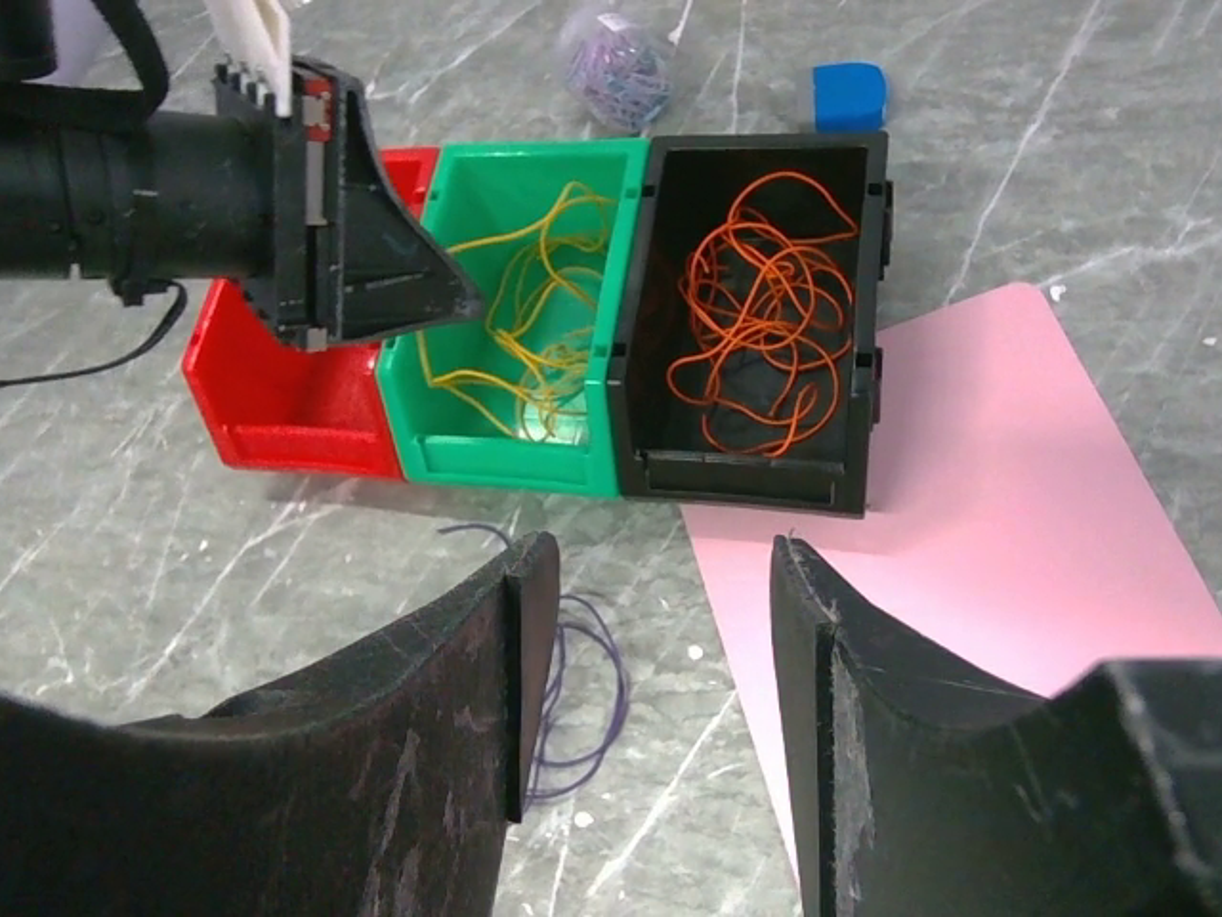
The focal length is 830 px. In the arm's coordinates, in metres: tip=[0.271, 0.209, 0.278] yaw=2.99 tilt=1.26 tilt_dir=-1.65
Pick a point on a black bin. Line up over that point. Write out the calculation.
Black bin: at (682, 459)
Going straight down, the gripper lands at: (803, 702)
Error right in the image ≈ -0.049 m
Error up in the image ≈ 0.108 m
Image right, in the arm's axes = (cos(yaw), sin(yaw)) = (cos(2.99), sin(2.99)) = (-0.989, 0.151)
Image up, in the arm's axes = (-sin(yaw), cos(yaw)) = (-0.151, -0.989)
Move = error right × image right + error up × image up = -0.049 × (-0.989, 0.151) + 0.108 × (-0.151, -0.989) = (0.032, -0.114) m
Target = tip + move = (0.271, 0.209) + (0.032, -0.114) = (0.303, 0.095) m
Distance to move = √(0.032² + (-0.114)²) = 0.118 m
Lined up to begin with (within 0.02 m)? 0.118 ≥ 0.02, so no
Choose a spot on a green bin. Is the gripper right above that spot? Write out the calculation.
Green bin: at (503, 180)
Going straight down, the gripper lands at: (803, 702)
Error right in the image ≈ -0.148 m
Error up in the image ≈ 0.275 m
Image right, in the arm's axes = (cos(yaw), sin(yaw)) = (cos(2.99), sin(2.99)) = (-0.989, 0.151)
Image up, in the arm's axes = (-sin(yaw), cos(yaw)) = (-0.151, -0.989)
Move = error right × image right + error up × image up = -0.148 × (-0.989, 0.151) + 0.275 × (-0.151, -0.989) = (0.105, -0.294) m
Target = tip + move = (0.271, 0.209) + (0.105, -0.294) = (0.376, -0.085) m
Distance to move = √(0.105² + (-0.294)²) = 0.312 m
Lined up (within 0.02 m)? 0.312 ≥ 0.02, so no
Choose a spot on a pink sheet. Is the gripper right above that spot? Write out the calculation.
Pink sheet: at (1014, 549)
Going straight down, the gripper lands at: (803, 702)
Error right in the image ≈ 0.104 m
Error up in the image ≈ 0.069 m
Image right, in the arm's axes = (cos(yaw), sin(yaw)) = (cos(2.99), sin(2.99)) = (-0.989, 0.151)
Image up, in the arm's axes = (-sin(yaw), cos(yaw)) = (-0.151, -0.989)
Move = error right × image right + error up × image up = 0.104 × (-0.989, 0.151) + 0.069 × (-0.151, -0.989) = (-0.113, -0.053) m
Target = tip + move = (0.271, 0.209) + (-0.113, -0.053) = (0.158, 0.156) m
Distance to move = √((-0.113)² + (-0.053)²) = 0.125 m
Lined up (within 0.02 m)? 0.125 ≥ 0.02, so no
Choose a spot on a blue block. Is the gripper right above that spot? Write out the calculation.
Blue block: at (850, 85)
Going straight down, the gripper lands at: (803, 702)
Error right in the image ≈ 0.045 m
Error up in the image ≈ 0.346 m
Image right, in the arm's axes = (cos(yaw), sin(yaw)) = (cos(2.99), sin(2.99)) = (-0.989, 0.151)
Image up, in the arm's axes = (-sin(yaw), cos(yaw)) = (-0.151, -0.989)
Move = error right × image right + error up × image up = 0.045 × (-0.989, 0.151) + 0.346 × (-0.151, -0.989) = (-0.097, -0.335) m
Target = tip + move = (0.271, 0.209) + (-0.097, -0.335) = (0.174, -0.126) m
Distance to move = √((-0.097)² + (-0.335)²) = 0.349 m
Lined up (within 0.02 m)? 0.349 ≥ 0.02, so no
